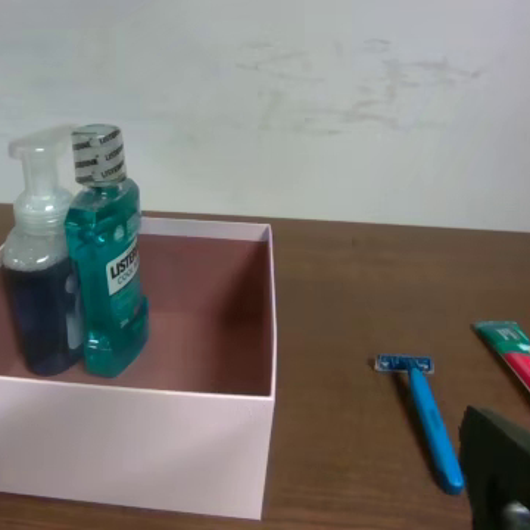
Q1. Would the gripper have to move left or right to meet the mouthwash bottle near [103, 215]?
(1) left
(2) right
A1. (1) left

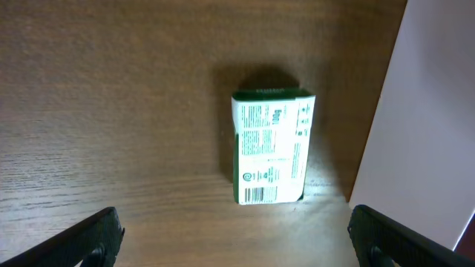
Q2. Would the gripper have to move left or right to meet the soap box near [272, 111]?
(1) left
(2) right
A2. (2) right

